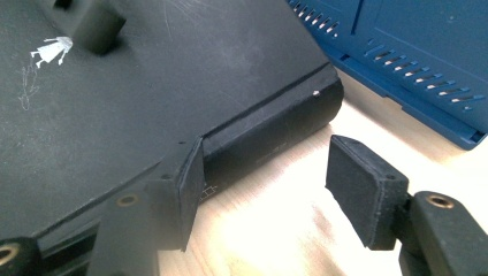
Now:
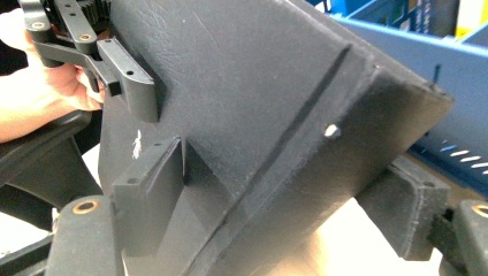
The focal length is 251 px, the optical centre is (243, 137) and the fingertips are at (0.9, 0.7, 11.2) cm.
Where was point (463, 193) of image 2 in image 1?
[383, 104]
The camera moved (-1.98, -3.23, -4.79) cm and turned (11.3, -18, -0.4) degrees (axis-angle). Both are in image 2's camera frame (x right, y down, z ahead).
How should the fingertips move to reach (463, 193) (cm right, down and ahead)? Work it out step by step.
Same point in image 1: (383, 104)
Lens distortion: small
With the camera's turn undone = (383, 104) rotated by (-11.3, 18, 0.4) degrees = (512, 153)
Disparity in x = 512 − 463 = 49 px
Pixels from centre = 512 − 243 = 269 px
Depth = (focal length × move right − pixels from centre × move ahead) / disparity = (251 × (-1.98) − 269 × (-4.79)) / 49 = (-496.98 − (-1288.51)) / 49 = 791.53 / 49 = 16.2 cm
Right of the camera = (x − centre x) × depth / focal length = (463 − 243) × 16.2 / 251 = 14.2 cm
Down from the camera = (y − centre y) × depth / focal length = (193 − 137) × 16.2 / 251 = 3.6 cm
From the fingertips = (right, down, depth) − fingertips = (14.2, 3.6, 16.2) − (0.9, 0.7, 11.2) = (13.3, 2.9, 5.0) cm
Is that point where the fingertips would close? no
